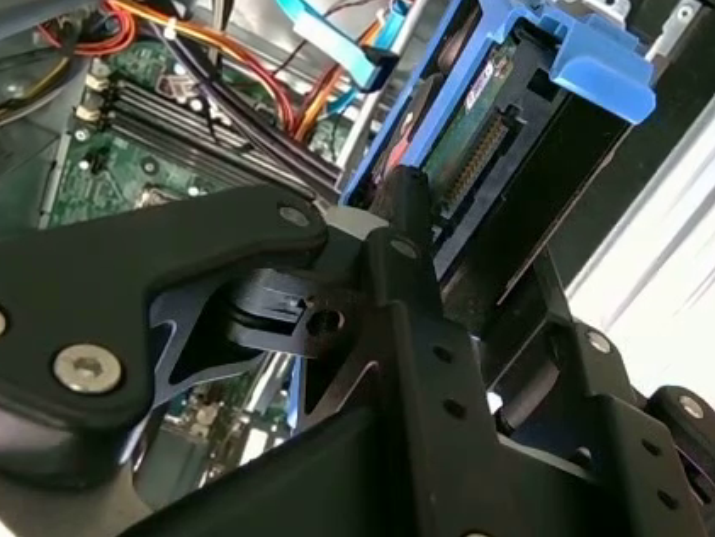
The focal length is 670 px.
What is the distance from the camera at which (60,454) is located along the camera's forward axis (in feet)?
0.219

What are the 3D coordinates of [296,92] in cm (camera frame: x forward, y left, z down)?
(40.8, 3.6, -10.5)

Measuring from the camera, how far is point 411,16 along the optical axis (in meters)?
0.245

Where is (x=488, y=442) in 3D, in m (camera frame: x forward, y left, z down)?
(0.079, -0.016, 0.021)

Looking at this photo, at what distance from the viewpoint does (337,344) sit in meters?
0.117

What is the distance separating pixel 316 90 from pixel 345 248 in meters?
0.238

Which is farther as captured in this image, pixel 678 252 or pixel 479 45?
pixel 678 252

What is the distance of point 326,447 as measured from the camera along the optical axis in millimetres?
78

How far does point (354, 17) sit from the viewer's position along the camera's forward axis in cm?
38.8

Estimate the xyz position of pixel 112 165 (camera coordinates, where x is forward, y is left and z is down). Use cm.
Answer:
(43.4, 15.2, -6.4)

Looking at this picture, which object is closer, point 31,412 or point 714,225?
point 31,412

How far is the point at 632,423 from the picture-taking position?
0.310 ft

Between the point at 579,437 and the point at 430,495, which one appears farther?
the point at 579,437

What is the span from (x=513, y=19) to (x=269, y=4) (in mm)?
289

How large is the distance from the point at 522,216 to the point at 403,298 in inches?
1.83

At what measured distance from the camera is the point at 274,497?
2.74 inches

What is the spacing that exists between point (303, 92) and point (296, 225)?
31.4 cm

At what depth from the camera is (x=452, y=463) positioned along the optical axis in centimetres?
7.3

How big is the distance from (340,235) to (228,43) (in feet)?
0.715

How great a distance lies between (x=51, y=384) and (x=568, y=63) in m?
0.097

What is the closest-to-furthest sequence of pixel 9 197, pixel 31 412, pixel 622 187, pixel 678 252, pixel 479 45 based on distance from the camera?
1. pixel 31 412
2. pixel 479 45
3. pixel 622 187
4. pixel 9 197
5. pixel 678 252

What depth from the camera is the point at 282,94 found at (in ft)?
1.095

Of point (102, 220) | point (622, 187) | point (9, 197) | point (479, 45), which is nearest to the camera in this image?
point (102, 220)
